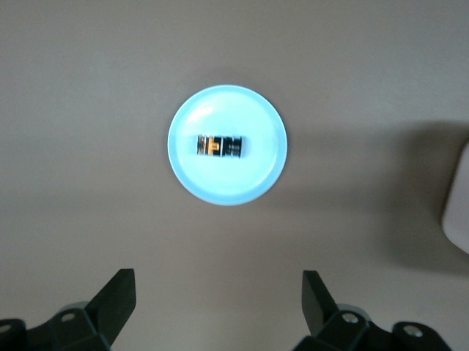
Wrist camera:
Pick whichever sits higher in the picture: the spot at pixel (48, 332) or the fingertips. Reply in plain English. The fingertips are higher in the picture.
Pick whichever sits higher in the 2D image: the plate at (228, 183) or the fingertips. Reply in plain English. In the 2D image, the plate at (228, 183) appears higher than the fingertips.
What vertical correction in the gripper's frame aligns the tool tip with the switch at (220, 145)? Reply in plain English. The up/down move of the end effector in its own frame that lines it up with the switch at (220, 145) is 89 mm up.
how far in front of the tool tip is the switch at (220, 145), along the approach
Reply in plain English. Moving straight along its axis, the tool tip reaches the level of the switch at (220, 145) after 268 mm.
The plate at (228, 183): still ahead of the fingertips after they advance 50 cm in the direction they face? nope
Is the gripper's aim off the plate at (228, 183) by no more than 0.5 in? nope
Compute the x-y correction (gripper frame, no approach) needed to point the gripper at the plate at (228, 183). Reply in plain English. Aligning the claw with the plate at (228, 183) in gripper coordinates takes 4 mm left and 27 mm up.
